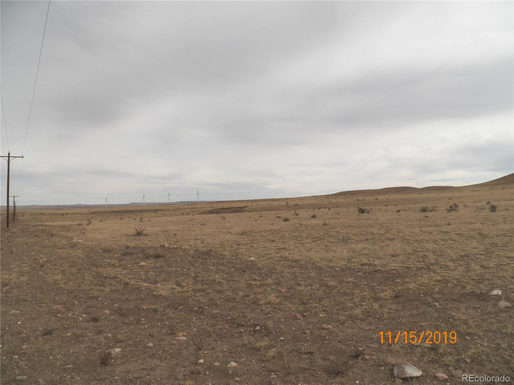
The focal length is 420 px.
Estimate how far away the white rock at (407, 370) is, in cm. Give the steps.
Edge pixels: (393, 371), (422, 371)
Real size ≈ 26.7 cm
Apparent size = 422 - 393 = 29 px
Depth = focal length × real size / apparent size = 420 × 26.7 / 29 = 386.7 cm
